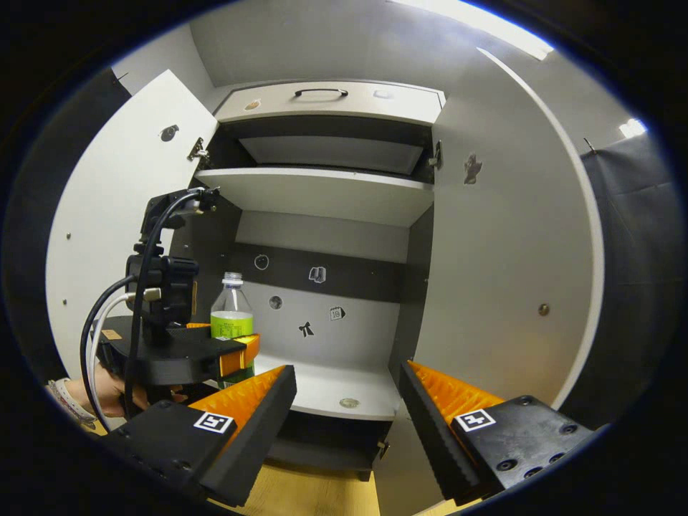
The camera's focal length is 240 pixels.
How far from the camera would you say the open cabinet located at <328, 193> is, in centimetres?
The open cabinet located at <328, 193> sits about 44.6 cm away.
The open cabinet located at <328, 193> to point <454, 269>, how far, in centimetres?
Just about 30.3 cm.
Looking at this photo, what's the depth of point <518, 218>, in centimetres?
Depth: 13.5 cm.
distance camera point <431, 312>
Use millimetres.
I'd say 296 mm.
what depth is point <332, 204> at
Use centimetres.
About 50.6 cm from the camera.
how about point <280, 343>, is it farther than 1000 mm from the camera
No
